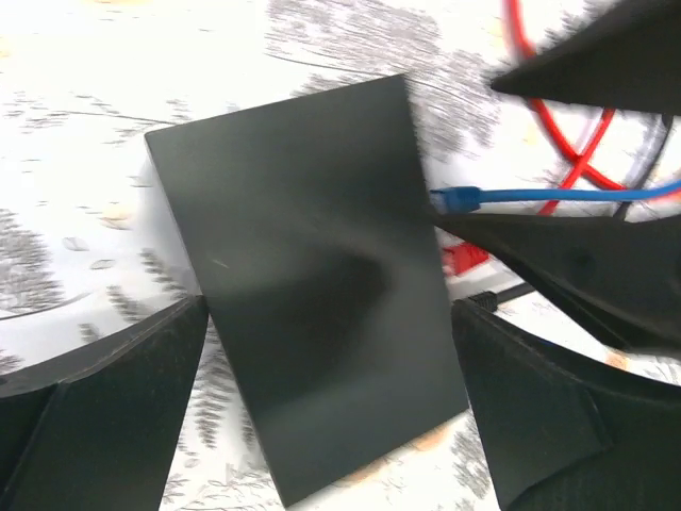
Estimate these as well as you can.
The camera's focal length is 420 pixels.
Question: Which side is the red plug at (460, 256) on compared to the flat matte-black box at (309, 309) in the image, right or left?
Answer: right

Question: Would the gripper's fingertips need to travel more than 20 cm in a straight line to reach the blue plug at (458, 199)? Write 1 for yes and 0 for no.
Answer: 0

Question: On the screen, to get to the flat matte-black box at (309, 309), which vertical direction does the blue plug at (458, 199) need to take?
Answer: down

